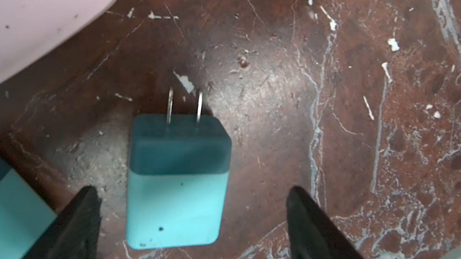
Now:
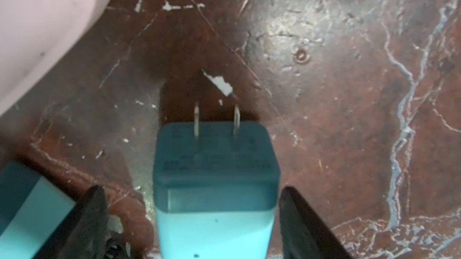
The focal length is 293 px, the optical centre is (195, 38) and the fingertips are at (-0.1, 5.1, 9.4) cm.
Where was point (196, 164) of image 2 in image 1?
[169, 134]
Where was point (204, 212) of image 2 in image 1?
[172, 175]
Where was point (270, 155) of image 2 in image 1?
[223, 131]
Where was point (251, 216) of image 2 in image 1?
[210, 178]
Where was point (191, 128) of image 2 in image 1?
[160, 116]
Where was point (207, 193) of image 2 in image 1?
[176, 156]
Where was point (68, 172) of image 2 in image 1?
[37, 167]
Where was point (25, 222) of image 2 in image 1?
[0, 199]
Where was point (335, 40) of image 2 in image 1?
[265, 53]
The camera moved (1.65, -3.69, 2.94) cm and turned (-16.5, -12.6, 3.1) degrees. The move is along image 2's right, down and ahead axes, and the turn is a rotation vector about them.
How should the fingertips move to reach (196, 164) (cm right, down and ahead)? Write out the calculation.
In image 1: (169, 134)
Lens distortion: small
Without the rotation = (169, 134) rotated by (16.5, 12.6, -3.1) degrees = (237, 46)
Shift in y = 46 - 164 = -118 px
Pixels from centre = 46 - 38 = 8 px
Depth = (focal length * move down - pixels from centre * move ahead) / shift = (293 * (-3.69) - 8 * 2.94) / (-118) = (-1081.17 - 23.52) / (-118) = -1104.69 / (-118) = 9.4 cm
Right of the camera: about 0.0 cm
Down from the camera: about 3.8 cm
From the fingertips = (right, down, depth) - fingertips = (0.0, 3.8, 9.4) - (-0.1, 5.1, 9.4) = (0.1, -1.3, 0.0) cm
Would closing now pinch that exact spot? maybe
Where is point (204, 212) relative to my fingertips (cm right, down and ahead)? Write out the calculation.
In image 1: (172, 175)
Lens distortion: small
Without the rotation = (172, 175) rotated by (16.5, 12.6, -3.1) degrees = (241, 82)
Shift in y = 82 - 212 = -130 px
Pixels from centre = 82 - 38 = 44 px
Depth = (focal length * move down - pixels from centre * move ahead) / shift = (293 * (-3.69) - 44 * 2.94) / (-130) = (-1081.17 - 129.36) / (-130) = -1210.53 / (-130) = 9.3 cm
Right of the camera: about 0.3 cm
Down from the camera: about 5.2 cm
From the fingertips = (right, down, depth) - fingertips = (0.3, 5.2, 9.3) - (-0.1, 5.1, 9.4) = (0.4, 0.1, -0.1) cm
Would closing now pinch that exact spot? yes
